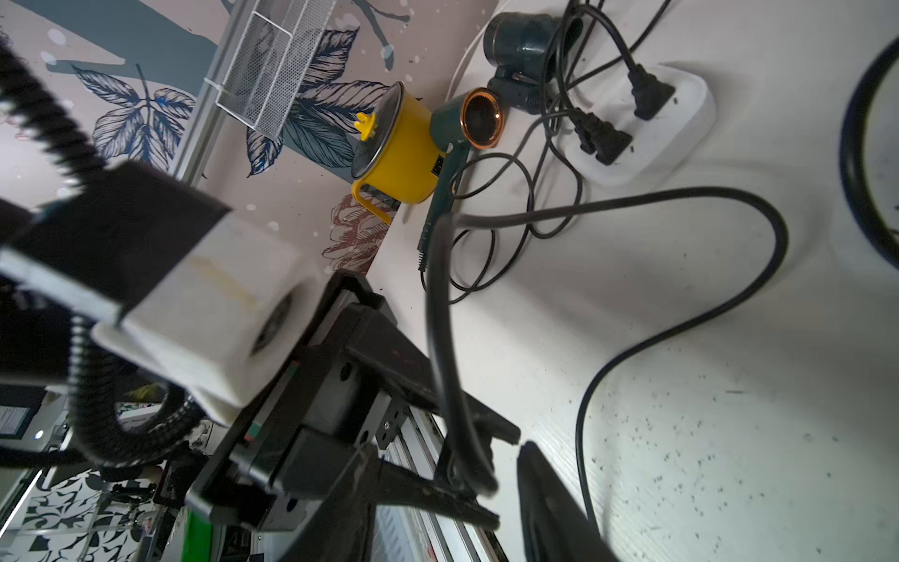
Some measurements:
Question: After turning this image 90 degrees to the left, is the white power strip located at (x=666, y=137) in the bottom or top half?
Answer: Top

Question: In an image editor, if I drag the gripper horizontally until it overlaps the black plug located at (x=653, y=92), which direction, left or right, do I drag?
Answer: Right

